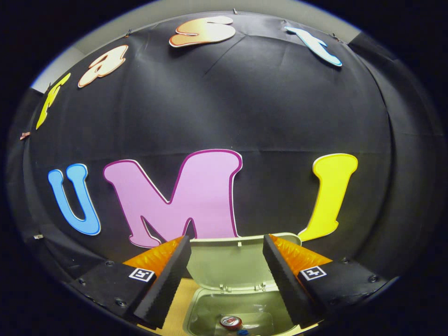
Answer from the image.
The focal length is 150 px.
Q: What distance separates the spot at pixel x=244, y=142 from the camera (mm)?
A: ~290 mm
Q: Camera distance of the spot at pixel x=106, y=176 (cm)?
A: ~29.3 cm
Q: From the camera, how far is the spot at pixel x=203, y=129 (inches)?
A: ~11.3 in
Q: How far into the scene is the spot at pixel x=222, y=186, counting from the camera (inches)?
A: ~11.9 in
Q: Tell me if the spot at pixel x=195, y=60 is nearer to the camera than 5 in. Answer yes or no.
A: no
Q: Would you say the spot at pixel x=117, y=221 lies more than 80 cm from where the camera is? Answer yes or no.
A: no
